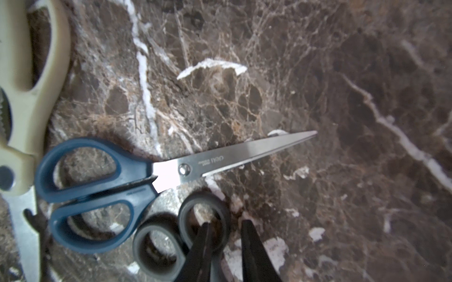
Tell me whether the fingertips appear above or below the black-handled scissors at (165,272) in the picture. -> above
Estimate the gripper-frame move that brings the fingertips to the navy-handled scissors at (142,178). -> 55 mm to the left, 26 mm up and 14 mm forward
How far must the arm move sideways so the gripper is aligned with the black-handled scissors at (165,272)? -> 42 mm to the left
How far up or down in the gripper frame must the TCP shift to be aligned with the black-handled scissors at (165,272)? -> 28 mm down
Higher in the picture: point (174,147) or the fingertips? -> point (174,147)
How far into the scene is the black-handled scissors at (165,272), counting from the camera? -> 101 mm
